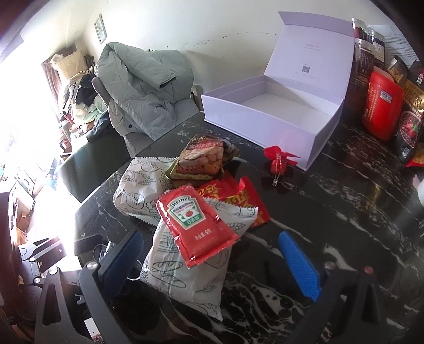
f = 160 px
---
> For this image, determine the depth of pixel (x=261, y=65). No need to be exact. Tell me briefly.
Along the camera's viewing axis, pixel (x=261, y=65) is 52 centimetres out.
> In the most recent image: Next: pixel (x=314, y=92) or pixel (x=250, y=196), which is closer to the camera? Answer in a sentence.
Between pixel (x=314, y=92) and pixel (x=250, y=196), the one that comes first in depth is pixel (x=250, y=196).
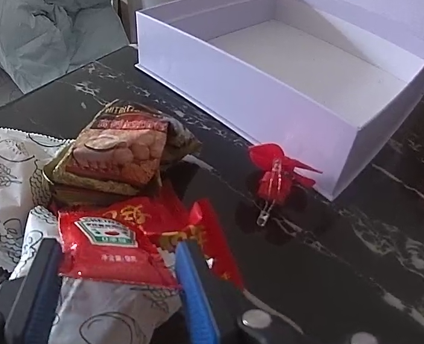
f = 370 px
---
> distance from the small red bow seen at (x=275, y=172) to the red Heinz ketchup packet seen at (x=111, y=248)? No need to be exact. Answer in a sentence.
The straight-line distance between the small red bow seen at (x=275, y=172) and the red Heinz ketchup packet seen at (x=111, y=248) is 12 centimetres.
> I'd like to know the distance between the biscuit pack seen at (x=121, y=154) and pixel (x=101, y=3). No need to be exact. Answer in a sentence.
The distance of the biscuit pack seen at (x=121, y=154) from pixel (x=101, y=3) is about 82 centimetres.
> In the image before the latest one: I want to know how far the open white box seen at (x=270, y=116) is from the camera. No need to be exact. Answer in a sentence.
The open white box seen at (x=270, y=116) appears at a camera distance of 19 centimetres.
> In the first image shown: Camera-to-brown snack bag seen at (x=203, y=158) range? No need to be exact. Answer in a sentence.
The range from the camera to the brown snack bag seen at (x=203, y=158) is 18 centimetres.
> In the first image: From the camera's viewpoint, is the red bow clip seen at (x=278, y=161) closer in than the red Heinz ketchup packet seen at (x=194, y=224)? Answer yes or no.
no
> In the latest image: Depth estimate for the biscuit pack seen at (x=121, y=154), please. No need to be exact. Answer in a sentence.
The z-distance from the camera to the biscuit pack seen at (x=121, y=154) is 19 centimetres.
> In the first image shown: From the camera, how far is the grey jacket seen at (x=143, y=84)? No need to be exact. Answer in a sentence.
The grey jacket seen at (x=143, y=84) is at a depth of 63 centimetres.
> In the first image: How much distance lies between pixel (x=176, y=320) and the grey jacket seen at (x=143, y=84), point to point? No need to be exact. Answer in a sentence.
The actual distance between pixel (x=176, y=320) and the grey jacket seen at (x=143, y=84) is close to 85 centimetres.
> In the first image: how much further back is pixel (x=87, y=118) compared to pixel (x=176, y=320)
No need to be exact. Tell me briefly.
The range offset of pixel (x=87, y=118) beyond pixel (x=176, y=320) is 131 centimetres.
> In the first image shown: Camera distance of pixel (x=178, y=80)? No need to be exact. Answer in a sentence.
The distance from the camera to pixel (x=178, y=80) comes out to 71 centimetres.
